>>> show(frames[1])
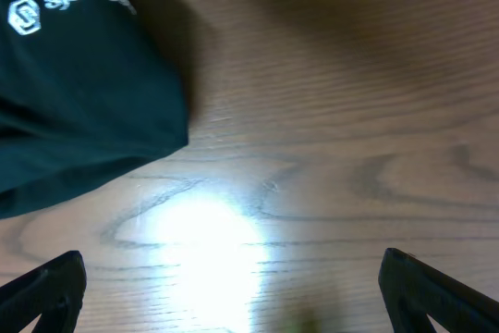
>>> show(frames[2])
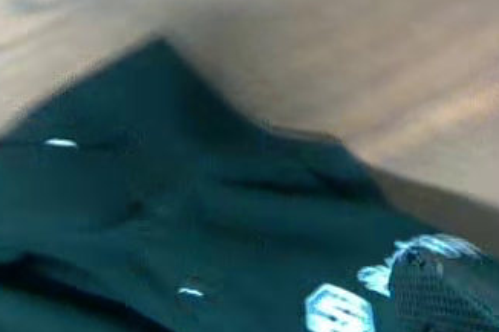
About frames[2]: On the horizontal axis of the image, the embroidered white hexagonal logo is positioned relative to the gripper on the right.
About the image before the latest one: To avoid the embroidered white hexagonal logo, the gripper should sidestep right.
